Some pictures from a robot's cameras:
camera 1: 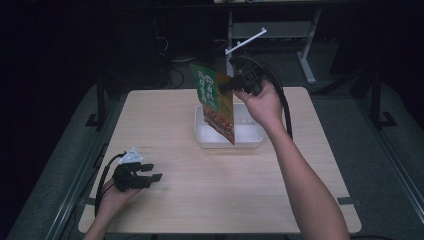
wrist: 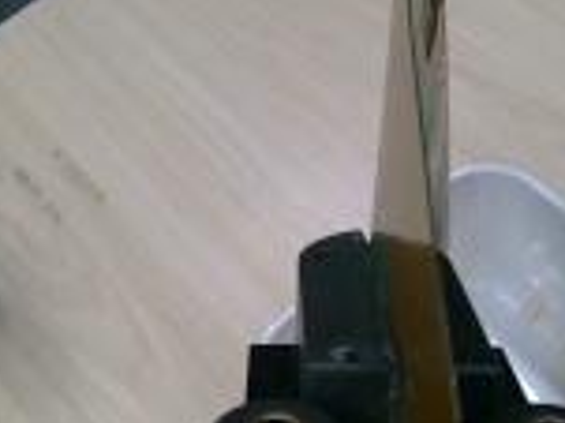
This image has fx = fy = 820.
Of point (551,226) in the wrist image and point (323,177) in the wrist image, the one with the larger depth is point (323,177) in the wrist image.
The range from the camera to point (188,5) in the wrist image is 20.5 inches.
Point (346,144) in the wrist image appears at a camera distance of 17.8 inches.
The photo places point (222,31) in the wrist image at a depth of 19.9 inches.
